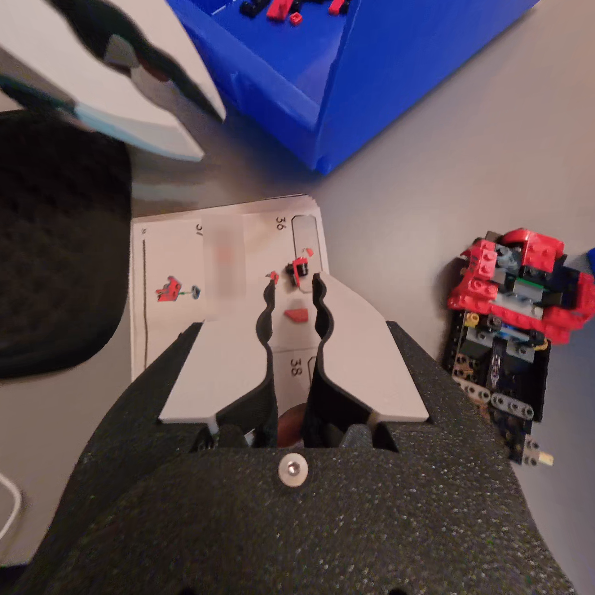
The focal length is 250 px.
Input: So how far away from us is the spot at pixel x=253, y=356 in this picture?
Output: 3.1in.
Input: Of the two, the spot at pixel x=322, y=189 and the spot at pixel x=298, y=399, which is closest to the camera?
Output: The spot at pixel x=298, y=399.
Input: How far does the spot at pixel x=230, y=114 sit from the spot at pixel x=316, y=341?
Output: 7.3in.
Input: Give me the depth of the spot at pixel x=230, y=114.
Output: 7.7in.
Input: Could you check which is nearer to the camera, the spot at pixel x=438, y=160 or the spot at pixel x=316, y=341?
Output: The spot at pixel x=316, y=341.
Input: need distance the spot at pixel x=298, y=399 to the spot at pixel x=322, y=189
Output: 5.7in.
Input: For this image, determine the depth of the spot at pixel x=105, y=211.
Output: 6.4in.
